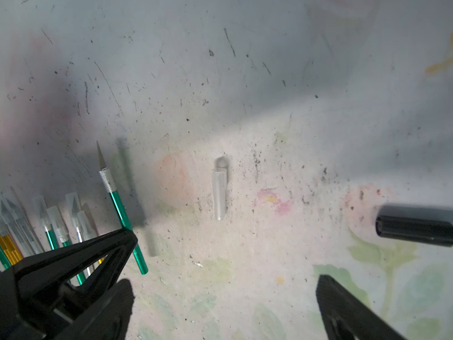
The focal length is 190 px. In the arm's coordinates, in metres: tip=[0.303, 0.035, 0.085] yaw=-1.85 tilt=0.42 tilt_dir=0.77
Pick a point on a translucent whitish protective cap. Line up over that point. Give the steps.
Translucent whitish protective cap: pixel (220, 171)
Going straight down, the gripper lands at: (253, 217)
Error right in the image ≈ -0.030 m
Error up in the image ≈ 0.035 m
Image right, in the arm's axes = (cos(yaw), sin(yaw)) = (cos(-1.85), sin(-1.85)) = (-0.276, -0.961)
Image up, in the arm's axes = (-sin(yaw), cos(yaw)) = (0.961, -0.276)
Move = error right × image right + error up × image up = -0.030 × (-0.276, -0.961) + 0.035 × (0.961, -0.276) = (0.042, 0.019) m
Target = tip + move = (0.303, 0.035) + (0.042, 0.019) = (0.345, 0.054) m
Distance to move = √(0.042² + 0.019²) = 0.046 m
Lined up before moving (within 0.02 m)? 0.046 ≥ 0.02, so no
